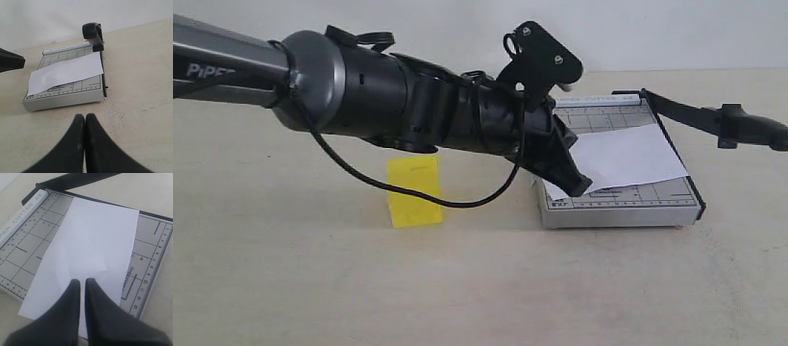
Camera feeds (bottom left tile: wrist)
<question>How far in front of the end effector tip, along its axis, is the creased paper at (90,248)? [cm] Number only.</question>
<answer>10.3</answer>
